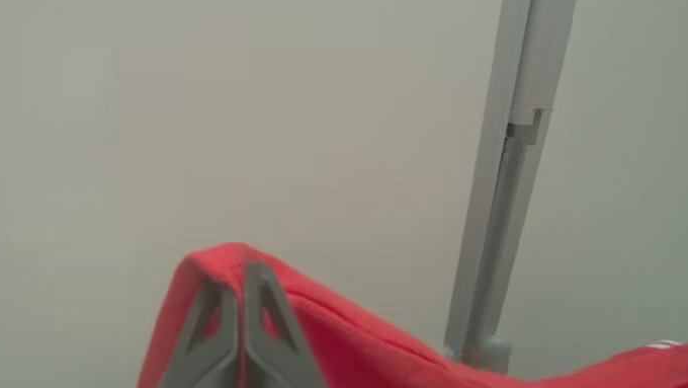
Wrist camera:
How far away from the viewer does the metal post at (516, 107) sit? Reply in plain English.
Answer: 0.479 meters, roughly.
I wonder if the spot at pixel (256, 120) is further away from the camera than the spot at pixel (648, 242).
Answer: no
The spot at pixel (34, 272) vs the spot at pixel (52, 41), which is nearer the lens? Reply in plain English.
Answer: The spot at pixel (52, 41) is the nearer one.
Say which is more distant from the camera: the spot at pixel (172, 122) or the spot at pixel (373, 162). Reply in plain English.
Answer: The spot at pixel (373, 162).
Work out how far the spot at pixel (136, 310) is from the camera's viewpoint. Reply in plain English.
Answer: It's 0.411 meters away.
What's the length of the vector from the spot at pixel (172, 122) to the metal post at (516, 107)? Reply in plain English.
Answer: approx 0.301 meters
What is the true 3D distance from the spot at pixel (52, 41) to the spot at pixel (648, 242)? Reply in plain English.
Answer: It comes to 0.601 meters.
